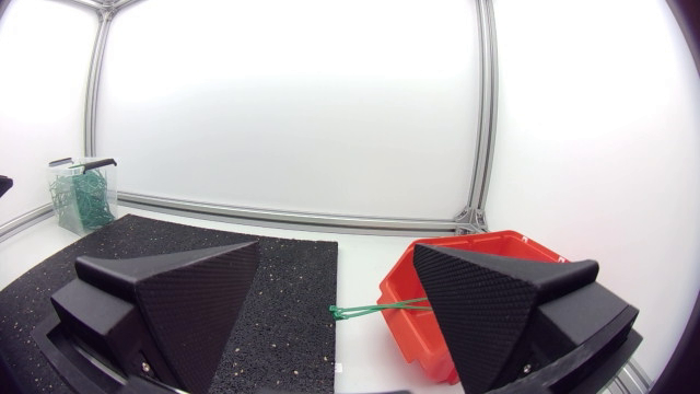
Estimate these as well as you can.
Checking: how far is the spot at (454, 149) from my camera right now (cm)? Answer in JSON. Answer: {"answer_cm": 61}
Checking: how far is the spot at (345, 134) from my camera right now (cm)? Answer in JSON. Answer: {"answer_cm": 60}
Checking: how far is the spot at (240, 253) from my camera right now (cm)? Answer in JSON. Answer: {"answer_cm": 8}
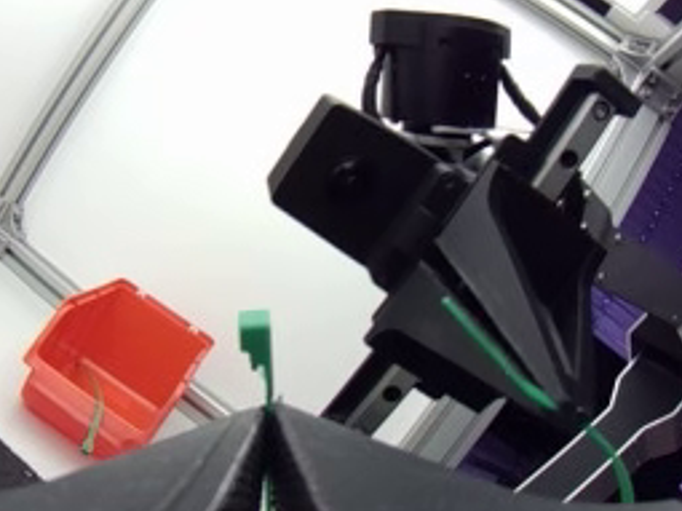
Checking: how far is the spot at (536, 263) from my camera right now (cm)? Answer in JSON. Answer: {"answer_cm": 18}
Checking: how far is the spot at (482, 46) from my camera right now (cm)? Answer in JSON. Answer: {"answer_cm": 26}
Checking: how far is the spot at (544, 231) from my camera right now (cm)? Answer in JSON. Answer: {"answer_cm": 18}
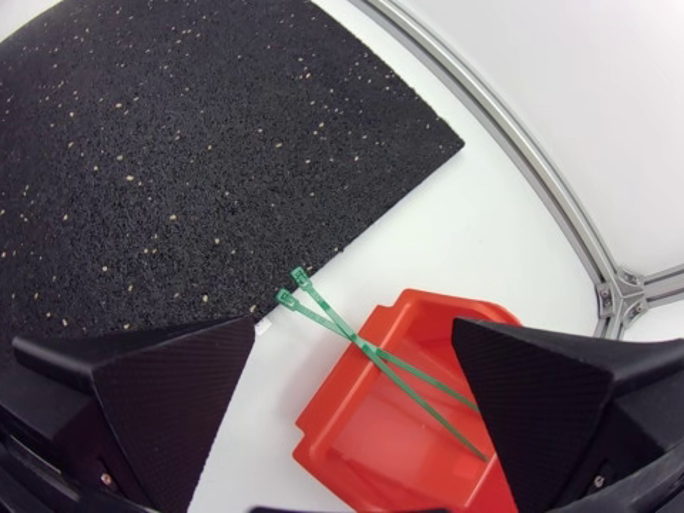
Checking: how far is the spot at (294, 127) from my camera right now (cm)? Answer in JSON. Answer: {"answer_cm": 29}
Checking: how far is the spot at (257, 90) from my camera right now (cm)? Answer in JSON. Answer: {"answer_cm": 29}
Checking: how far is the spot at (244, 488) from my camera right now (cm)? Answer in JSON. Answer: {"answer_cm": 21}
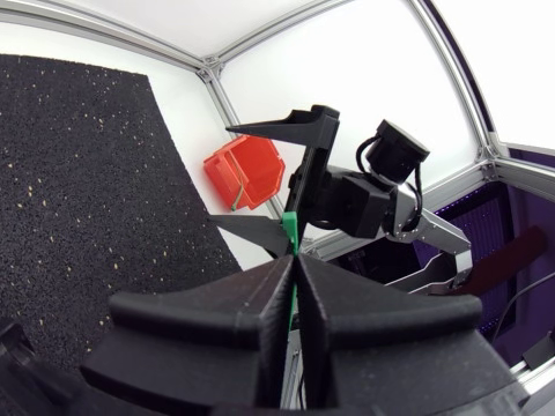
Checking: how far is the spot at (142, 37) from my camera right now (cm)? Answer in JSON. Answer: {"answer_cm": 43}
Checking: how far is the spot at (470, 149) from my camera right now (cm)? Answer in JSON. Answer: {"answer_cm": 70}
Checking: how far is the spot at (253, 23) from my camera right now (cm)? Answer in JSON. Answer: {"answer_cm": 66}
